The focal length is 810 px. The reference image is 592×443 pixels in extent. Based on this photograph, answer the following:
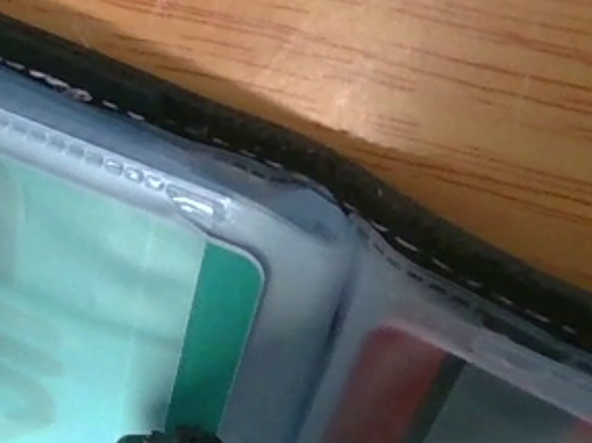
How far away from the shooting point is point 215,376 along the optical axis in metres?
0.084

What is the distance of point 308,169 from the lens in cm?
7.7

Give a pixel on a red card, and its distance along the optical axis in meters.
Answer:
(405, 431), 0.077 meters

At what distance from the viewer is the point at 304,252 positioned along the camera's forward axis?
0.073 m

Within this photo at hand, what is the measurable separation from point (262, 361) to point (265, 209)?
1.7 centimetres

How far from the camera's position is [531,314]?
70mm

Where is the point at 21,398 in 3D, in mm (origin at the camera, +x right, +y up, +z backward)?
(-34, -22, -99)

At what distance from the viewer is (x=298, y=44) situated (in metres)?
0.073

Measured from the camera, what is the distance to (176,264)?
0.255 ft

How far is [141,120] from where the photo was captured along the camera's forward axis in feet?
0.260

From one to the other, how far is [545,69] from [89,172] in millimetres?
40

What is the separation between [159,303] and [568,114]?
1.61 inches

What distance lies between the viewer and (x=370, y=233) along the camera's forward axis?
0.244 ft

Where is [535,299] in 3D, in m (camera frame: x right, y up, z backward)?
(0.019, -0.006, -0.071)
